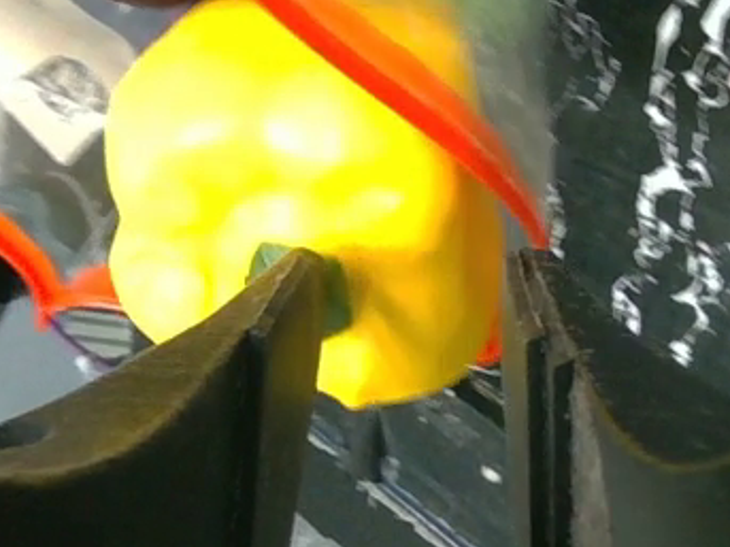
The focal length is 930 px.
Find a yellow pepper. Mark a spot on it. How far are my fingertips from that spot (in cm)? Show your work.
Where the fingertips would meet: pixel (409, 265), depth ≈ 14.9 cm
Yellow pepper: pixel (262, 158), depth ≈ 14.7 cm
Forward = object depth − fingertip depth = 14.7 − 14.9 = -0.2 cm
Right of the fingertips ≈ -2.3 cm
Down from the fingertips ≈ -1.7 cm
Straight-line distance = √(forward² + right² + down²) = √((-0.2)² + (-2.3)² + (-1.7)²) = 2.9 cm
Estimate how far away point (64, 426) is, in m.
0.075
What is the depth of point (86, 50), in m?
0.179
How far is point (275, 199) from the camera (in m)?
0.149
